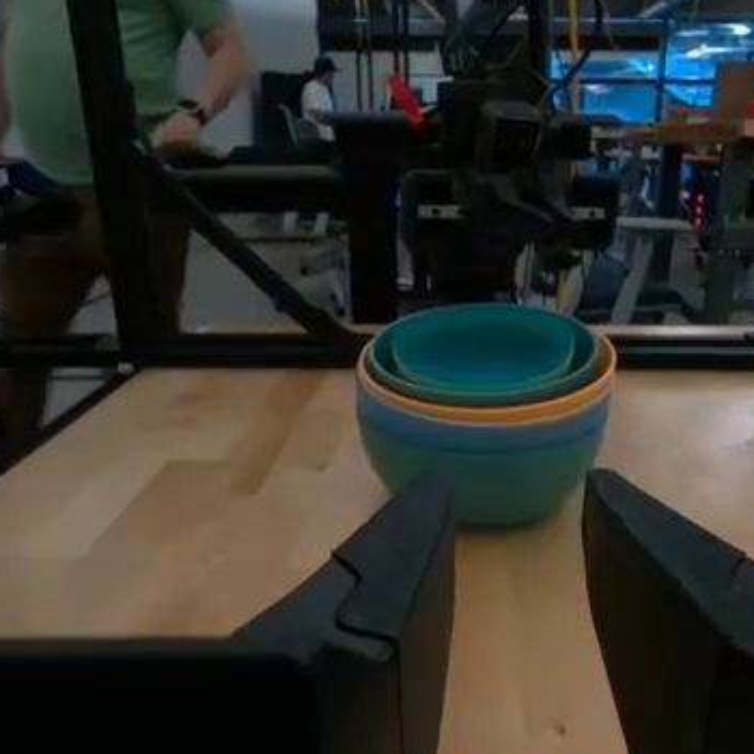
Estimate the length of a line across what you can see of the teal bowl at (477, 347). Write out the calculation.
True size ≈ 12.9 cm
Edges: (391, 348), (574, 348)
Size in pixels = 574 - 391 = 183 px
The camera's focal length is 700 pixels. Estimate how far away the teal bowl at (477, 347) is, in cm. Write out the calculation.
Depth = focal length × true size / size in pixels = 700 × 12.9 / 183 = 49.3 cm
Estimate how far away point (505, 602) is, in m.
0.381
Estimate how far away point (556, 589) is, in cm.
39.2
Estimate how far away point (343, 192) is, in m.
1.066
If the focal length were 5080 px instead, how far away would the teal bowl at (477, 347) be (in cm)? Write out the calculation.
Depth = focal length × true size / size in pixels = 5080 × 12.9 / 183 = 358.1 cm
